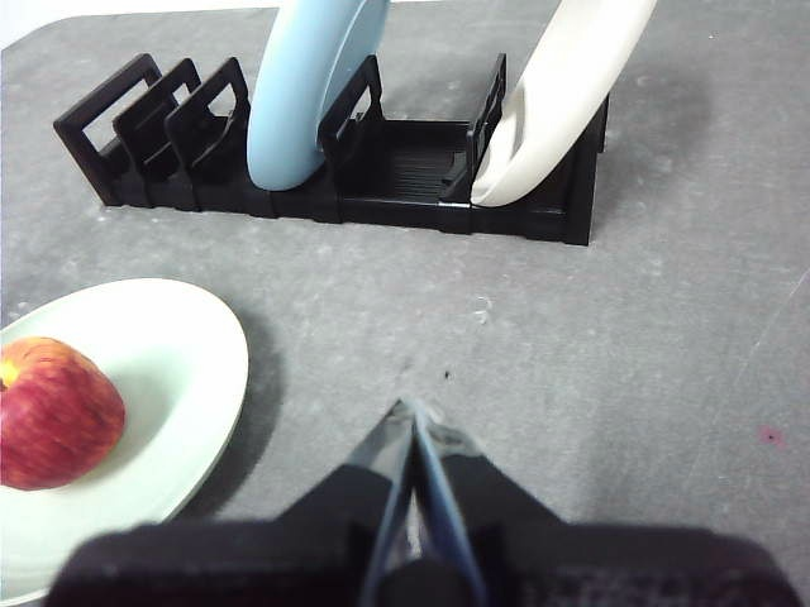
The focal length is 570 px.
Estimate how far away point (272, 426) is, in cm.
31.5
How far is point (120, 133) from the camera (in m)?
0.434
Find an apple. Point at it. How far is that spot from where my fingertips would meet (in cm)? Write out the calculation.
Where the fingertips would meet: at (414, 411), depth: about 13.4 cm
Apple: at (51, 411), depth: about 26.7 cm
Forward = object depth - fingertip depth = 26.7 - 13.4 = 13.3 cm
Right of the fingertips: about -16.9 cm
Down from the fingertips: about 2.5 cm
Distance = sqrt(forward^2 + right^2 + down^2) = sqrt(13.3^2 + (-16.9)^2 + 2.5^2) = 21.7 cm
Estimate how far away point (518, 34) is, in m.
0.592
